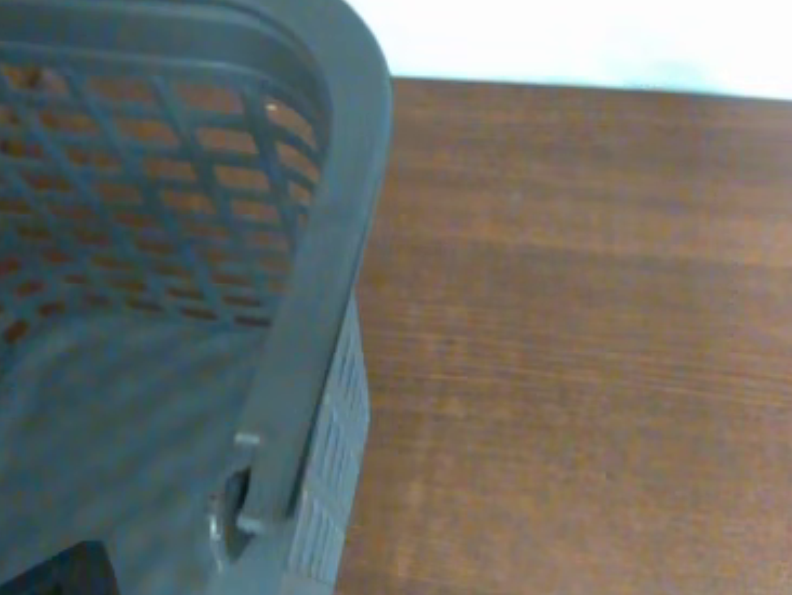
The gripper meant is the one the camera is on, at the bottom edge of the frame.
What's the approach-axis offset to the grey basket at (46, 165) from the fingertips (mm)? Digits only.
254

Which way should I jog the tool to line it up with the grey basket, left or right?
left

